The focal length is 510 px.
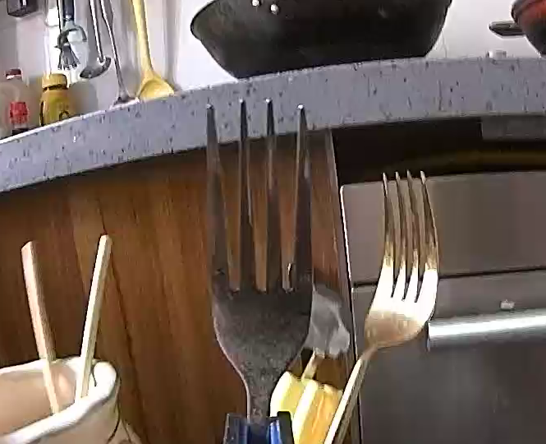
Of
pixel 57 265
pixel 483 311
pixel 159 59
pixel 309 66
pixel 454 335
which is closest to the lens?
pixel 454 335

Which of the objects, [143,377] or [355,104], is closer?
[355,104]

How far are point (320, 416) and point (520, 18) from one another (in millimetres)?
735

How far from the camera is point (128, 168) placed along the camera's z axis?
1.302 feet

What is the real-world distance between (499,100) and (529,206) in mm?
88

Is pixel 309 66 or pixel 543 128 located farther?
pixel 309 66

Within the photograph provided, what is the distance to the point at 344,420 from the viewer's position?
0.526ft

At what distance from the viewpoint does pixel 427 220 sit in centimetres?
17.6

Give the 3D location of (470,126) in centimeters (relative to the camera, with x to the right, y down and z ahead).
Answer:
(19.0, -9.8, 46.2)

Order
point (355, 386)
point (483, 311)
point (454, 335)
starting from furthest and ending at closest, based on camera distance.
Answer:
1. point (483, 311)
2. point (454, 335)
3. point (355, 386)

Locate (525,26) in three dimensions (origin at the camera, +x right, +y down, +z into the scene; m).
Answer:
(0.386, -0.316, 0.675)

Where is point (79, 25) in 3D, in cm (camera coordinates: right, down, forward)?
(-38.3, -41.4, 92.5)

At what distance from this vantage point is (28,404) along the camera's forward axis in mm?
191

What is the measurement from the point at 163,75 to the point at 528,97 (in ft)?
2.564

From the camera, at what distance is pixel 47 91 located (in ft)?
3.041

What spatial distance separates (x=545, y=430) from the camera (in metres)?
0.371

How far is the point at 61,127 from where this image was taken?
1.220ft

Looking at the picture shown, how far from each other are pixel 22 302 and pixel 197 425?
19.8cm

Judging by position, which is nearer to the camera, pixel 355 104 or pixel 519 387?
pixel 355 104

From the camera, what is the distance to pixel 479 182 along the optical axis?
363 millimetres

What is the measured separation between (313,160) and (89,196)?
7.30 inches

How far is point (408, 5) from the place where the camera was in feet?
1.872

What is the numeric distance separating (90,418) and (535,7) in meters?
0.737
